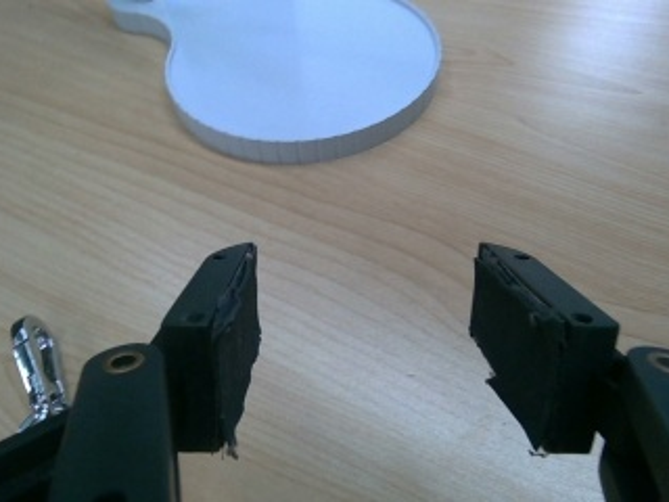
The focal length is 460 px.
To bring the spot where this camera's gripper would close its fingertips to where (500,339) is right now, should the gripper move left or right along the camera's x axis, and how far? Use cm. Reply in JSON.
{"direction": "right", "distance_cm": 2.5}

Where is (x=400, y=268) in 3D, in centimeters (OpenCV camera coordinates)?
(2.9, 0.8, 20.4)

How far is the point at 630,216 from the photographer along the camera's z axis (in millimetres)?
215

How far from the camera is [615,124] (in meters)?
0.25

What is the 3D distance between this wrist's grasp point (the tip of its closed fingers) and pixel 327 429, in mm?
81

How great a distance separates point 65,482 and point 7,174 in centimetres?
26.4

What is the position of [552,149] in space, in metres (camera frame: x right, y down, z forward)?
(0.115, -0.054, 0.241)

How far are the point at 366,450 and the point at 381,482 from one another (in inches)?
0.44

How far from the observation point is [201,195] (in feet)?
0.77

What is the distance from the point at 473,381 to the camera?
0.17 m

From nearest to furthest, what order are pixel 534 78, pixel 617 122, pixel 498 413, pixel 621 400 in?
1. pixel 621 400
2. pixel 498 413
3. pixel 617 122
4. pixel 534 78

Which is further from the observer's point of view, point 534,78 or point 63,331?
point 534,78

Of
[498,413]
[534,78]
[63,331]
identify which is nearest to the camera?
[498,413]

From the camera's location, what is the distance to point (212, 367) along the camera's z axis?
2.81 inches

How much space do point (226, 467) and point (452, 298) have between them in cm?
11.1

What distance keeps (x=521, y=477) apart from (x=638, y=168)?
0.17 metres

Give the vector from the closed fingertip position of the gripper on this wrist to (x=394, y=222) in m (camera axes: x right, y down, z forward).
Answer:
(0.021, -0.020, 0.106)

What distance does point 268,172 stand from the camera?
0.24 m

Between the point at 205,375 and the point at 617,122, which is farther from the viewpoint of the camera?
the point at 617,122

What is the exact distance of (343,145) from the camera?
0.785ft

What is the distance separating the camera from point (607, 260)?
0.20 m

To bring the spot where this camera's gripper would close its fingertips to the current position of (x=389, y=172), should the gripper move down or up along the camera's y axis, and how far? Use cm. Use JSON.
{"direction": "up", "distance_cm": 4.7}

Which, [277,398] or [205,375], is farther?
[277,398]

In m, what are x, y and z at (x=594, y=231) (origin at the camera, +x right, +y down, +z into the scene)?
(0.121, -0.009, 0.212)

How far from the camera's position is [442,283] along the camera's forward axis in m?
0.20

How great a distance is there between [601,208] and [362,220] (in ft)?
0.38
